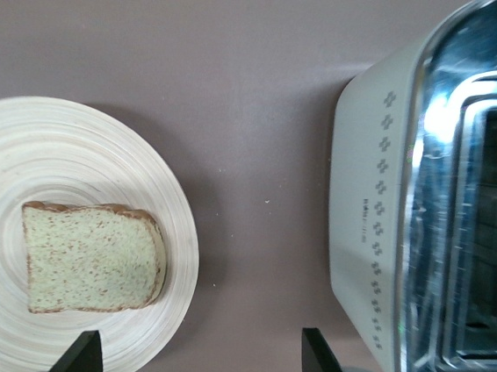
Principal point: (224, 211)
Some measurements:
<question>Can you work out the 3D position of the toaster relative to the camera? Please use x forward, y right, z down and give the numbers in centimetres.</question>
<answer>17.4, 9.9, -1.8</answer>
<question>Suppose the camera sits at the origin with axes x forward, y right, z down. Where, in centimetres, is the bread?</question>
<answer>34.7, -13.1, 4.8</answer>
